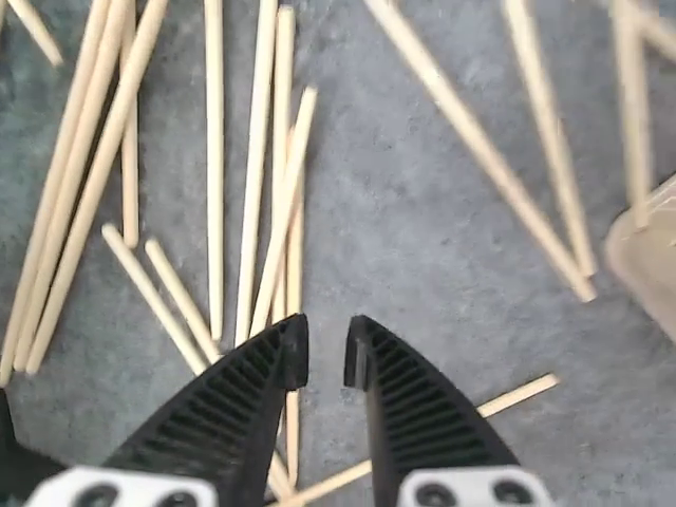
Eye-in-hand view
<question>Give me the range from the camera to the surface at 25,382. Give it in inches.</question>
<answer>9.1in</answer>
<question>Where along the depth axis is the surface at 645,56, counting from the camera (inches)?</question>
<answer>6.7in</answer>
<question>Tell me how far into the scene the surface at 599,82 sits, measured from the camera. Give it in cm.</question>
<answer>17.3cm</answer>
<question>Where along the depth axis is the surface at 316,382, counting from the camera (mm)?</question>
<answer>232mm</answer>
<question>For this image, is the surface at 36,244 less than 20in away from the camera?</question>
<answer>Yep</answer>
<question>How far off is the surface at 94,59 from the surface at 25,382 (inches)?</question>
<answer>6.4in</answer>
